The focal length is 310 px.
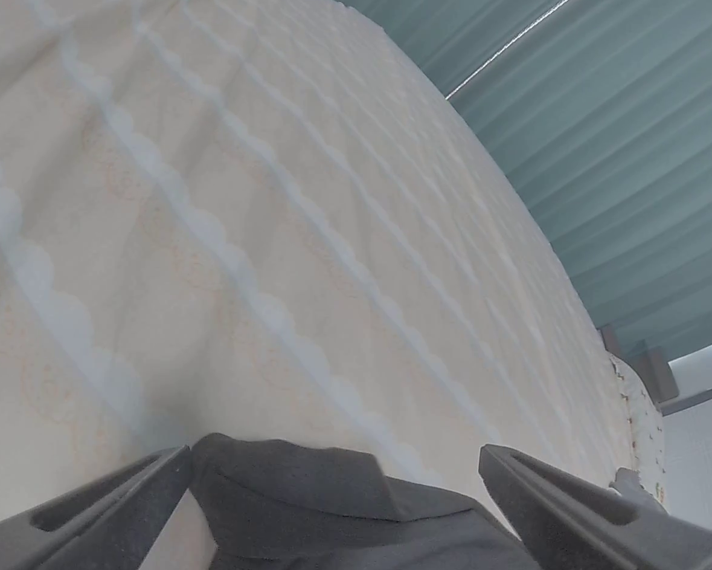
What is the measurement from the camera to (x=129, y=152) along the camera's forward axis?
12.9 cm

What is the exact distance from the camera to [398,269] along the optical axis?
24.2 centimetres

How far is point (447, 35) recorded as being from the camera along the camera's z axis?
108.1 cm

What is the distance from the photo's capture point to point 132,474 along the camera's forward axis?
60 mm

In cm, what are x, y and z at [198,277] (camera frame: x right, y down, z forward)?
(-7.0, -0.4, 13.0)

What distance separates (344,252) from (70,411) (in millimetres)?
171

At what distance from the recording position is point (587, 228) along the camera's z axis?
120.6 centimetres

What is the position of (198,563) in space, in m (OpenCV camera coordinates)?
(-0.054, 0.097, 0.077)

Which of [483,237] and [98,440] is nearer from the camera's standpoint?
[98,440]

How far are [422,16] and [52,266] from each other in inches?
61.13

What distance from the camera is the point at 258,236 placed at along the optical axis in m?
0.164

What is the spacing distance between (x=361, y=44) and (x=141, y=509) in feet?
2.511

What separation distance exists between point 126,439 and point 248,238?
0.110 meters

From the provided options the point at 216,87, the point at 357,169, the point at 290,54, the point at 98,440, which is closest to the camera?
the point at 98,440

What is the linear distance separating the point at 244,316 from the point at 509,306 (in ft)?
1.165

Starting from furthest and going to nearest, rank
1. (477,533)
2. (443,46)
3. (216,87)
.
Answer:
(443,46), (216,87), (477,533)

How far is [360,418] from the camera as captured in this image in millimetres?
155

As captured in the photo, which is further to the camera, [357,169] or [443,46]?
[443,46]

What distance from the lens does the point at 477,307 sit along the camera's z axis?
314mm

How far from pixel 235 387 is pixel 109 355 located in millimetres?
51

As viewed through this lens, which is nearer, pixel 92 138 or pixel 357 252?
pixel 92 138

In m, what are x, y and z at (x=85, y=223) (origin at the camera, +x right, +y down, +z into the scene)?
(-0.112, -0.027, 0.102)

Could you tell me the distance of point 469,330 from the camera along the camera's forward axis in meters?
0.280
